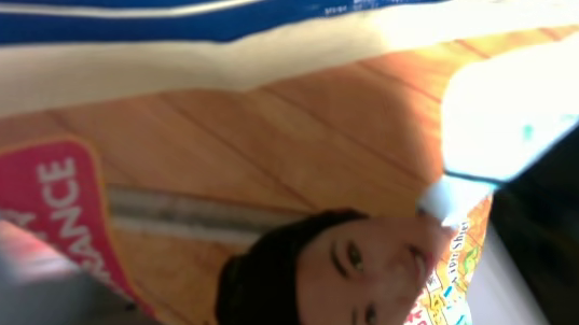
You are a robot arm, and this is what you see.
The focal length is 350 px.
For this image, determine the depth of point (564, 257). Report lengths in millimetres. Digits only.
563

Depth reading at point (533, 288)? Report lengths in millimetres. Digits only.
602

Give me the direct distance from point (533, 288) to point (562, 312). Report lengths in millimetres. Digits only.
64

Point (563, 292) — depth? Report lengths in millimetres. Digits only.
579

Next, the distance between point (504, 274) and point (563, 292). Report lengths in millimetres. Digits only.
113

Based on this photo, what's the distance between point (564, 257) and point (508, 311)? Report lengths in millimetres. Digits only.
135

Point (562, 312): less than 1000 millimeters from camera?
Yes.

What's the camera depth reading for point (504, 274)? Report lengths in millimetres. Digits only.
585

